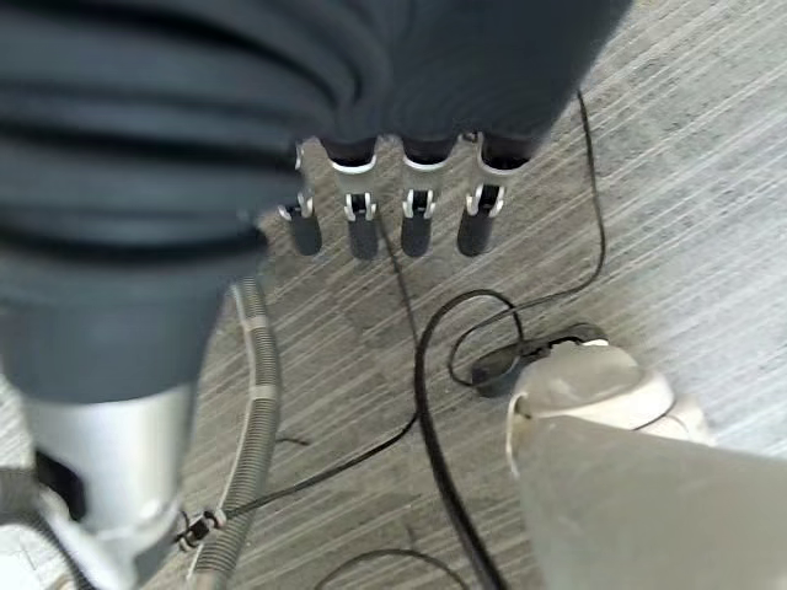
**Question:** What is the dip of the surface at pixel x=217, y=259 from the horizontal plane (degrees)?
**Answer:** 52

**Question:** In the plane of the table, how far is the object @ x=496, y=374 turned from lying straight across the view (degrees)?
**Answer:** 34

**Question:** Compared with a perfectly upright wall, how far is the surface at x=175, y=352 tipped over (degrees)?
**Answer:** 22

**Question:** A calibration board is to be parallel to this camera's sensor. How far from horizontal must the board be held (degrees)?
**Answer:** 10

